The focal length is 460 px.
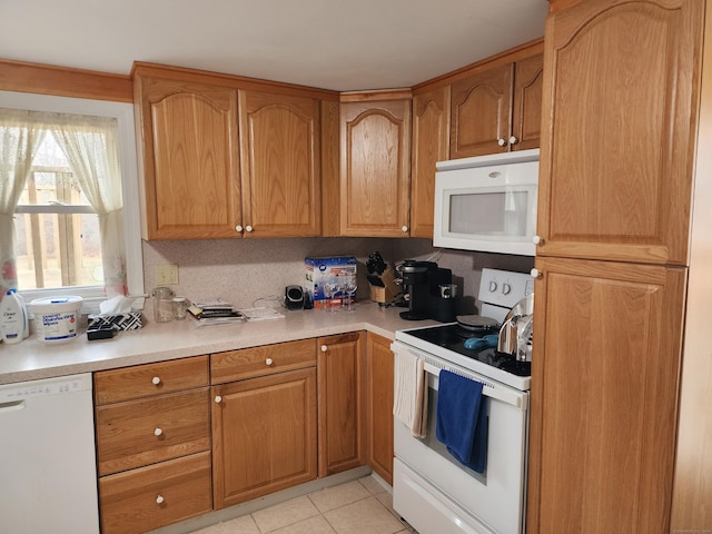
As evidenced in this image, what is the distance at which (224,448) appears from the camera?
2109 millimetres

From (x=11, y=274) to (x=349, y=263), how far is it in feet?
5.60

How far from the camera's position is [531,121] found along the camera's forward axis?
1849 millimetres

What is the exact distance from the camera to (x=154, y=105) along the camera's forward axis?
2.13 metres

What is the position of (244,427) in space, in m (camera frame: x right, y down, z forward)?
(-0.52, 0.75, 2.15)

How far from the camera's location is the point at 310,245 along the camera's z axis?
2.91 meters

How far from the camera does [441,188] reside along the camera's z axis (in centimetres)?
209

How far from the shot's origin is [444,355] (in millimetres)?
1821

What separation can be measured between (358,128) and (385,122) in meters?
0.15

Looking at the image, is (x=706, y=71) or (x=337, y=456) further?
(x=337, y=456)

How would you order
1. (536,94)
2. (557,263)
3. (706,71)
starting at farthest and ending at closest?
(536,94), (557,263), (706,71)

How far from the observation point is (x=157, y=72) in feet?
6.91

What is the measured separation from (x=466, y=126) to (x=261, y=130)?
1.02 m

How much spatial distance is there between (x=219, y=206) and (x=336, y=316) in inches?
33.3

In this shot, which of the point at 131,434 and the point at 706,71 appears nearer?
the point at 706,71

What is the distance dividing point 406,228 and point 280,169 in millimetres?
743

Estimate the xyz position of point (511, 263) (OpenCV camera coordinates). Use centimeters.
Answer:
(77, -2, 230)

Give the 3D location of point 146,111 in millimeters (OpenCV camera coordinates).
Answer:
(-957, -709, 2115)

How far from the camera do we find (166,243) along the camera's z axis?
8.20ft

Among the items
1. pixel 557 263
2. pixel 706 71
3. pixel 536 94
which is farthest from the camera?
pixel 536 94

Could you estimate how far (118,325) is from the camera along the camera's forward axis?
2221 mm

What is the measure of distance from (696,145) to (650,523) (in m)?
0.96

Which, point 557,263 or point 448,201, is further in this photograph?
point 448,201
